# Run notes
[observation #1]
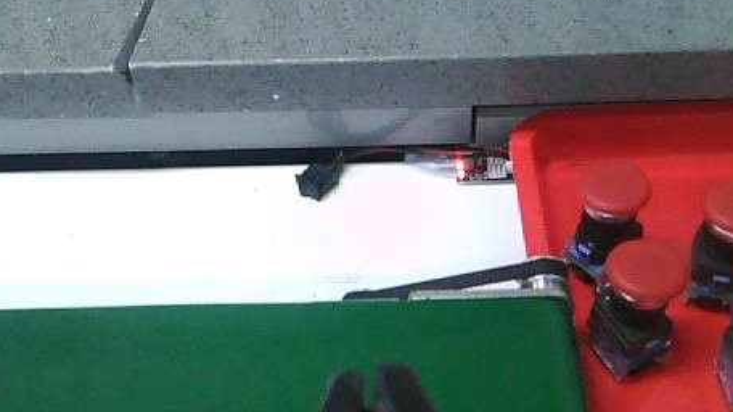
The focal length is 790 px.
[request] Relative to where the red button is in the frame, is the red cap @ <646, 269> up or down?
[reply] down
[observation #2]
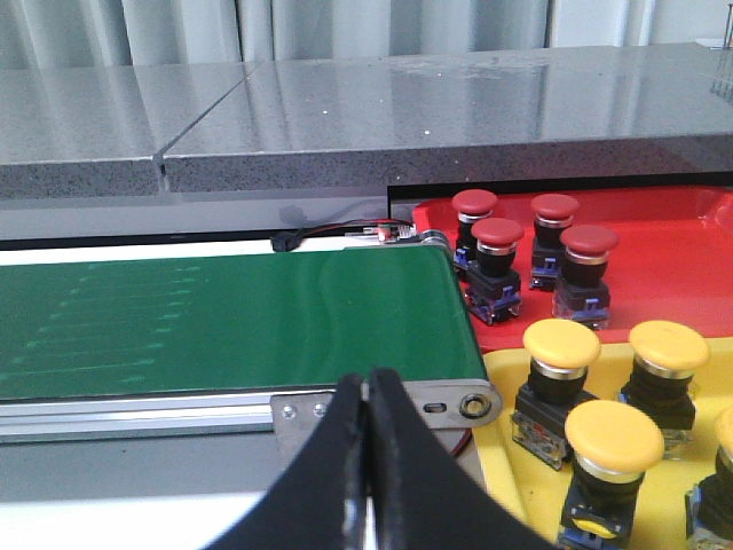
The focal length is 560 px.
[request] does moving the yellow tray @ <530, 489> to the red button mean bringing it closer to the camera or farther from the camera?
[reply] farther
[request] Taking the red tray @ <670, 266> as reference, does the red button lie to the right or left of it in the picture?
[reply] left
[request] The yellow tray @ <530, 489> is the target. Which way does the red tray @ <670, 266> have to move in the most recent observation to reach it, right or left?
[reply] left
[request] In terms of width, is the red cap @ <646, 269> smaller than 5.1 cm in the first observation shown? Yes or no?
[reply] yes
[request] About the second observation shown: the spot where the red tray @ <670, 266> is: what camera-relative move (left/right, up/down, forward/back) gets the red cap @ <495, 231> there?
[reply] right 18 cm, then down 3 cm, then forward 10 cm
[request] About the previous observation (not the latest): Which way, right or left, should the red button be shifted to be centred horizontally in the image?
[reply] left
